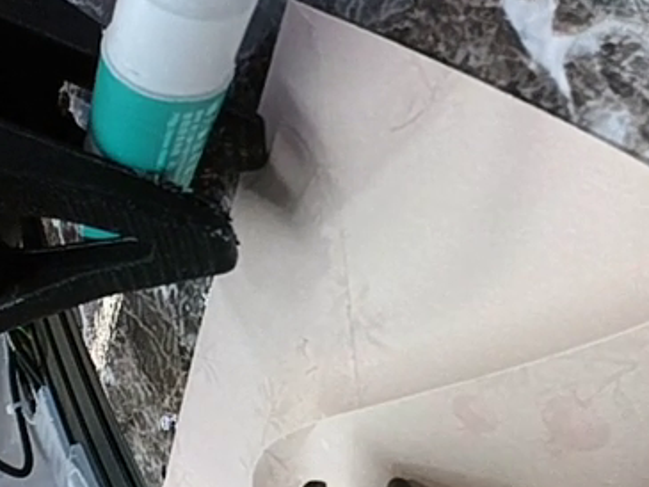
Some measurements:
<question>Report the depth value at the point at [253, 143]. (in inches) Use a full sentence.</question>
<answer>The camera's distance to the point at [253, 143] comes out to 5.1 inches.</answer>
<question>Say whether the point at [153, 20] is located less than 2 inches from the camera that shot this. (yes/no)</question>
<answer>no</answer>
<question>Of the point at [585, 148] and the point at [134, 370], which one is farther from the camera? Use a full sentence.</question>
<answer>Seen from the camera, of the point at [134, 370] and the point at [585, 148] the further one is the point at [134, 370].</answer>
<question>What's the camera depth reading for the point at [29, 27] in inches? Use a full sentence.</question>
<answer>Measured from the camera, the point at [29, 27] is 4.4 inches away.</answer>
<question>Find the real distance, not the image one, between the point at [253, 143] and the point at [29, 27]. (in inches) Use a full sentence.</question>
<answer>The point at [29, 27] lies at a distance from the point at [253, 143] of about 2.2 inches.</answer>
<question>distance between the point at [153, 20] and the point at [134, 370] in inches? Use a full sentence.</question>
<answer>A straight line from the point at [153, 20] to the point at [134, 370] would be 6.1 inches long.</answer>
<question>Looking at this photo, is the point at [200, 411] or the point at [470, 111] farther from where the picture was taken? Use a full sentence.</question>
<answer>Ranking the point at [200, 411] and the point at [470, 111] by depth, the farther comes out as the point at [200, 411].</answer>
